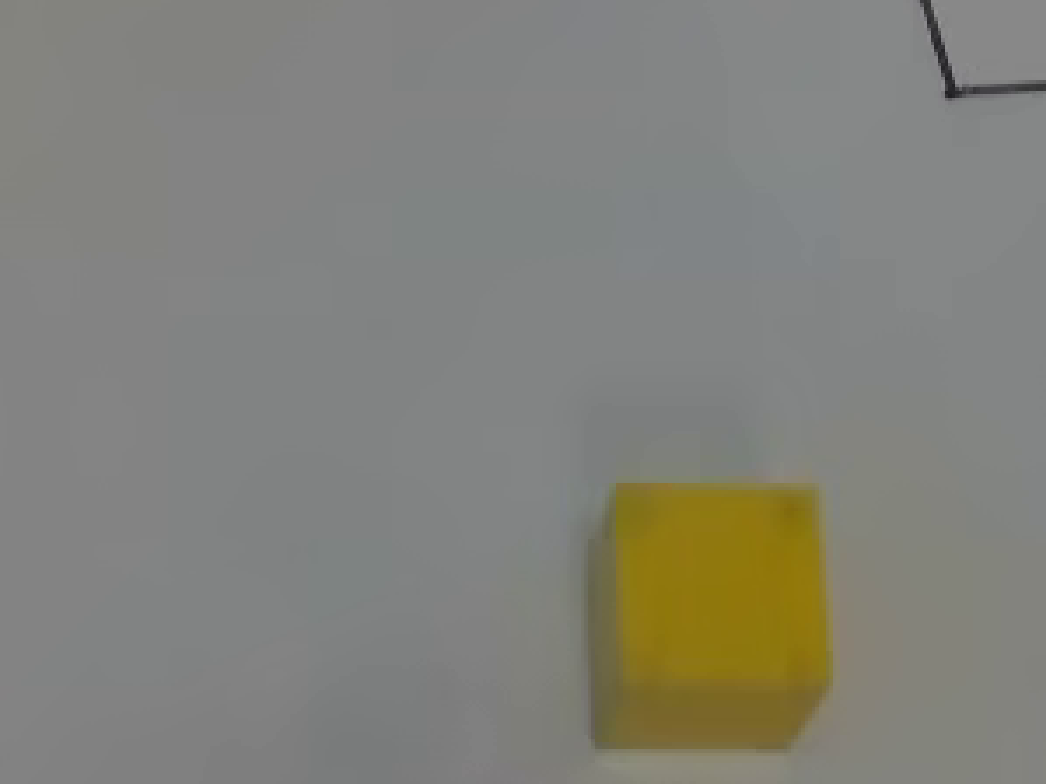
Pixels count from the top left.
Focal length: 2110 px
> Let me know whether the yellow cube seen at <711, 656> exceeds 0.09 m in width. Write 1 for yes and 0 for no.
0
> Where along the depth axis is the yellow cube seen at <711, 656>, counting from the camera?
0.389 m
